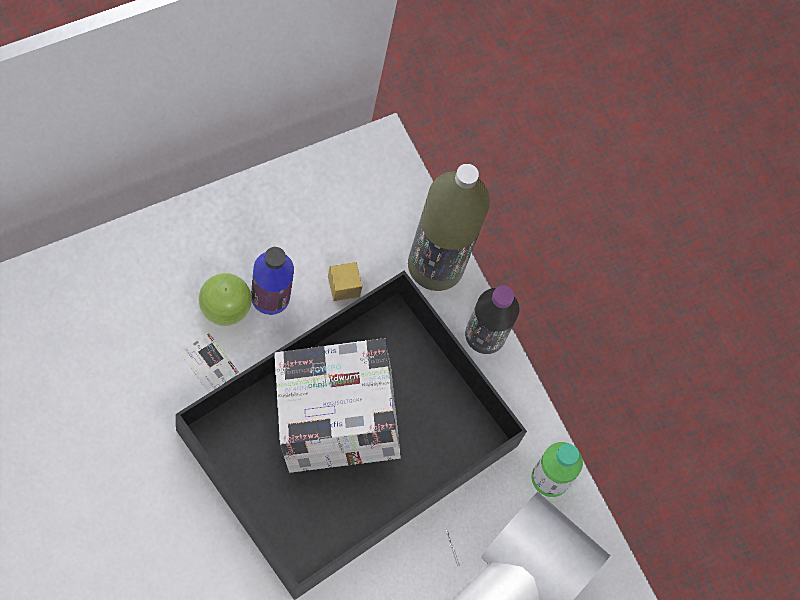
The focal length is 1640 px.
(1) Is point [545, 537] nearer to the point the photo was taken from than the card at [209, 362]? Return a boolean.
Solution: True
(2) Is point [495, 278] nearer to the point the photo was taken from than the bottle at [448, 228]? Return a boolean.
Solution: False
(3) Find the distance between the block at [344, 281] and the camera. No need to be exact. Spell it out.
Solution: Two hundred forty-four centimetres
